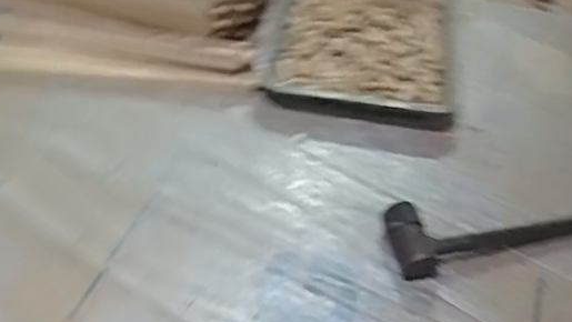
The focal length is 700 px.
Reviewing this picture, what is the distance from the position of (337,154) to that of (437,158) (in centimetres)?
14.1

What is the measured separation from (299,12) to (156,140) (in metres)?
0.375

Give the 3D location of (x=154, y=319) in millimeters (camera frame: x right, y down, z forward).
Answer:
(-143, 173, 787)

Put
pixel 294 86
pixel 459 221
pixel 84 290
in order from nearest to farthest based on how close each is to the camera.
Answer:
pixel 84 290 < pixel 459 221 < pixel 294 86

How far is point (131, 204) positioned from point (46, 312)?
0.516ft

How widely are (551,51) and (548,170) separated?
284 millimetres

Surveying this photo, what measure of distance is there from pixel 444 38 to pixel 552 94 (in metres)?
0.194

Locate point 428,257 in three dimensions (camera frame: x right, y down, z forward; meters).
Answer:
(0.170, 0.114, 0.837)

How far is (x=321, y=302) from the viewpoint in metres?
0.816

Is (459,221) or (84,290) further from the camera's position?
(459,221)

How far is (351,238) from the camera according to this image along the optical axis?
884 millimetres

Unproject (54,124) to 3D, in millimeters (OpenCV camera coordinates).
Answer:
(-309, -49, 948)

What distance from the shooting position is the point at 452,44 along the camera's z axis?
111.3 cm

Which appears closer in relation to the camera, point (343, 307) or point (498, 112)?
point (343, 307)

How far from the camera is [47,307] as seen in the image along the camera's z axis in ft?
2.627

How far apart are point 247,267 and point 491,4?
689mm

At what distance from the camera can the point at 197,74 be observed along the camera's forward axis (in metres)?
1.018

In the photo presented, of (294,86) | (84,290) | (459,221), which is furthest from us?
(294,86)

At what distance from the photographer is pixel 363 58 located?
1.087 m

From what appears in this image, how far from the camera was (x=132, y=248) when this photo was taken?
841 millimetres

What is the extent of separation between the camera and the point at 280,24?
115.0cm

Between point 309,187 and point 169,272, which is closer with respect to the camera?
point 169,272

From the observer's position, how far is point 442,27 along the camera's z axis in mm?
1151
